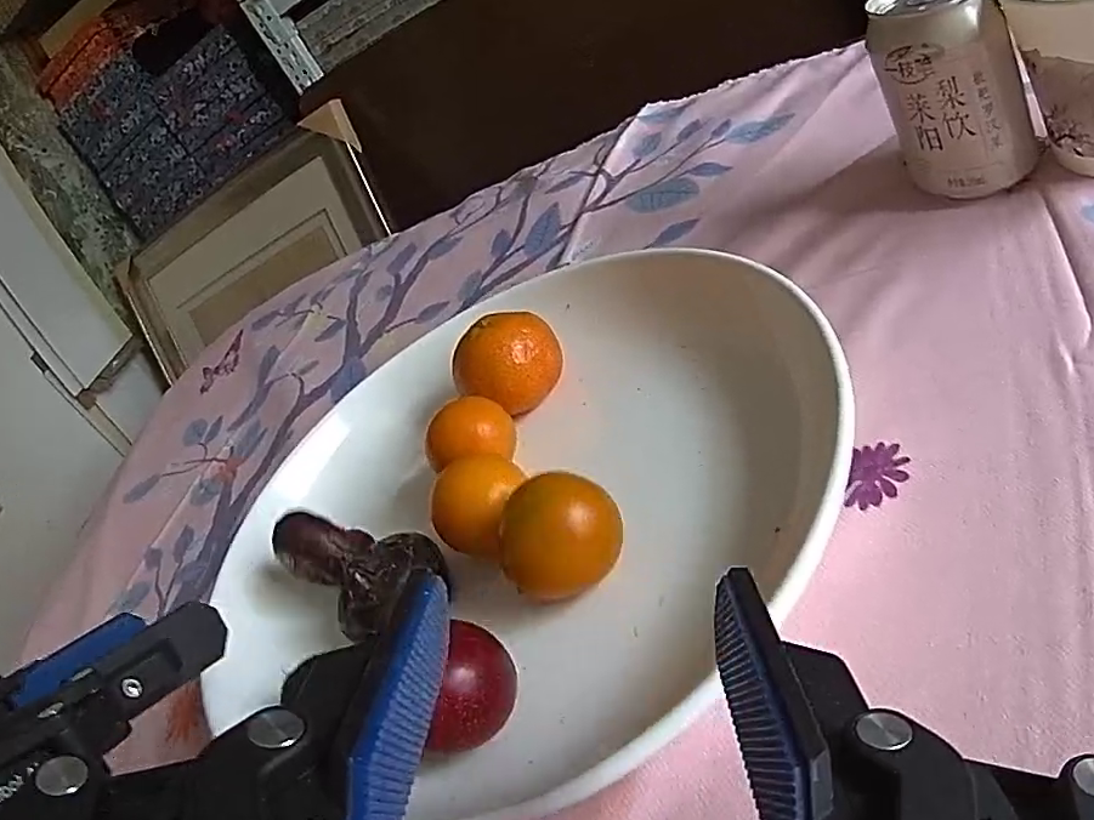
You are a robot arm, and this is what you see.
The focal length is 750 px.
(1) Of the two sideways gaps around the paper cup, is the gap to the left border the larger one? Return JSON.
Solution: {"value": "yes"}
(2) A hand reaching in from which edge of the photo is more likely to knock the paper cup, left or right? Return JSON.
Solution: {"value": "right"}
